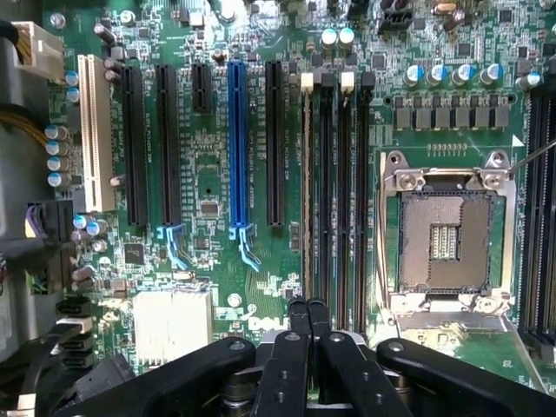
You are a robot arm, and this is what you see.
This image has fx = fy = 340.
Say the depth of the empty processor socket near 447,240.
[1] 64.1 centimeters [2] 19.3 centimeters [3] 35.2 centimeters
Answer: [2]
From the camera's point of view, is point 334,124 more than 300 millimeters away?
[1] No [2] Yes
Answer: [1]
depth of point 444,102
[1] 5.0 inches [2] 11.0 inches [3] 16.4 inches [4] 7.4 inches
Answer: [4]
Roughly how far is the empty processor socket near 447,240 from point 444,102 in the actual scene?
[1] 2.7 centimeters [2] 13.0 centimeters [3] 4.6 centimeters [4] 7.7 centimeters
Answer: [4]
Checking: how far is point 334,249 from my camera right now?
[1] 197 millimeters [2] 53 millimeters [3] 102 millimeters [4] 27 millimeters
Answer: [1]
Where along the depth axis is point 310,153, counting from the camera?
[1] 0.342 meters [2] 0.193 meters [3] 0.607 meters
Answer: [2]
